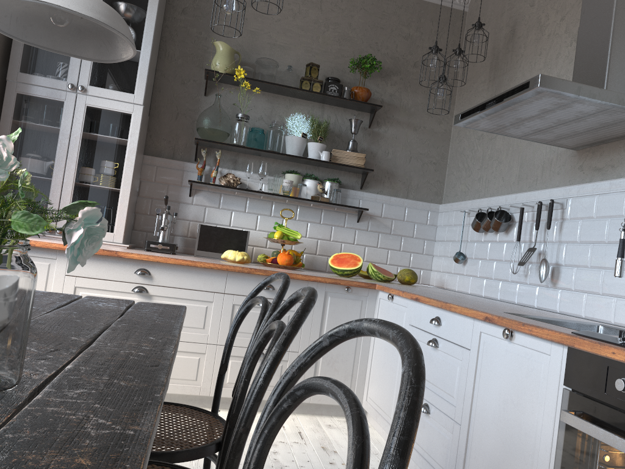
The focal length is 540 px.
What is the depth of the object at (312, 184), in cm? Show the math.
Edge pixels: (309, 173), (309, 197)
Actual span ≈ 18.4 cm
Span in pixels = 197 - 173 = 24 px
Distance = focal length × actual span / span in pixels = 540 × 18.4 / 24 = 414.0 cm
